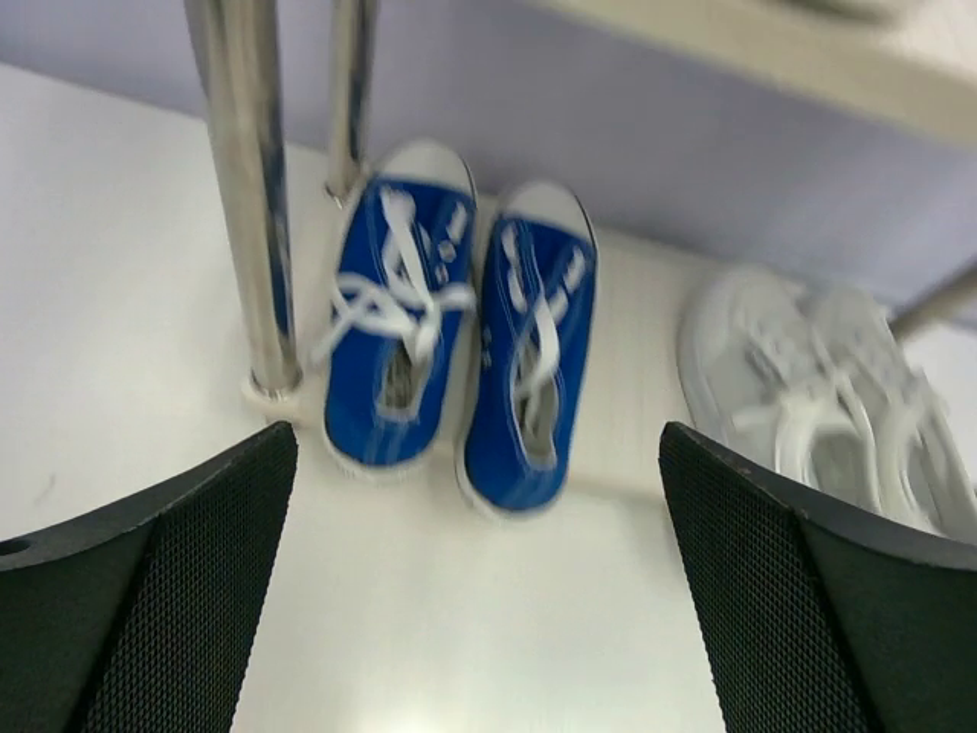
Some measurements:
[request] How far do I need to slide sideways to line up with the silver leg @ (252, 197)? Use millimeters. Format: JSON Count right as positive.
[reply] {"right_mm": -84}
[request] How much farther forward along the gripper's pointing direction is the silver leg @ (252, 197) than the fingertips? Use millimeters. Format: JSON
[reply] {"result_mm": 109}
